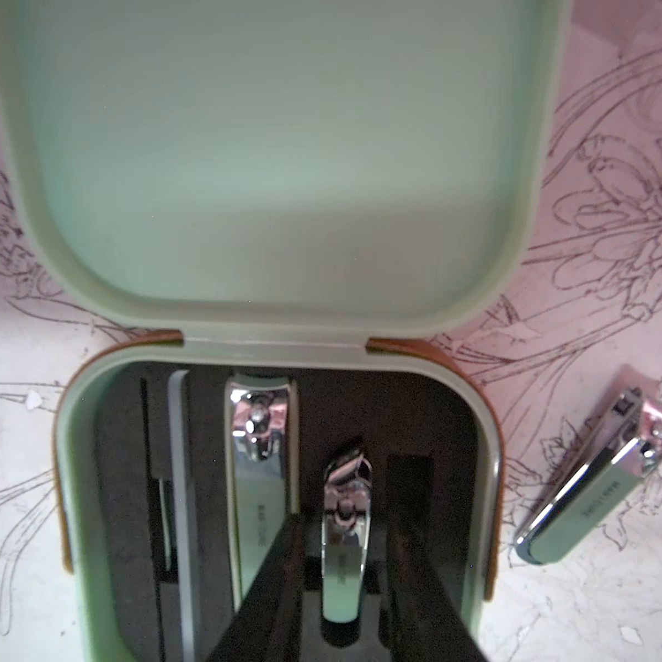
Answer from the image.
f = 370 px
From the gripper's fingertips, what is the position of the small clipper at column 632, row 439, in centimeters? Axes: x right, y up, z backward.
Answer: (7.2, 2.3, 0.1)
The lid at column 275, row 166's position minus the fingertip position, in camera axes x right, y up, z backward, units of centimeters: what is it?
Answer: (-1.9, 8.7, 0.2)
